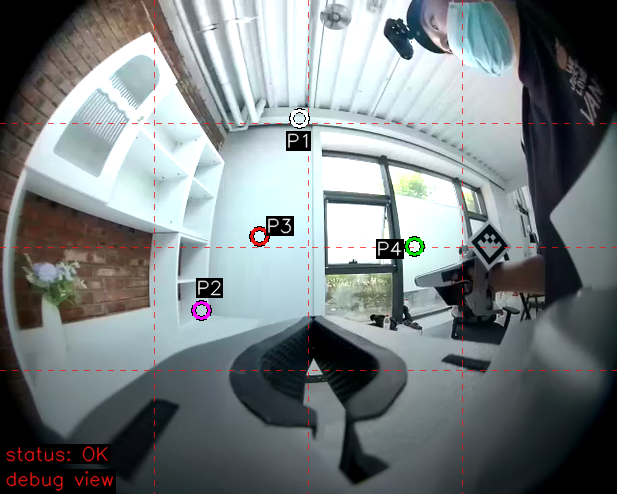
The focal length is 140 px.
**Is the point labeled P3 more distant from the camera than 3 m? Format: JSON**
{"result": false}

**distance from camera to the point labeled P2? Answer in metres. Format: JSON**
{"result_m": 0.82}

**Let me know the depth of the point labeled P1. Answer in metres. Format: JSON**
{"result_m": 1.40}

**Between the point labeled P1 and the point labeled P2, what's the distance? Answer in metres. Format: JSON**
{"result_m": 2.14}

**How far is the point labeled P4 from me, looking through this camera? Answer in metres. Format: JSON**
{"result_m": 1.73}

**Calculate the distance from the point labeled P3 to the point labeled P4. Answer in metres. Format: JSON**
{"result_m": 1.91}

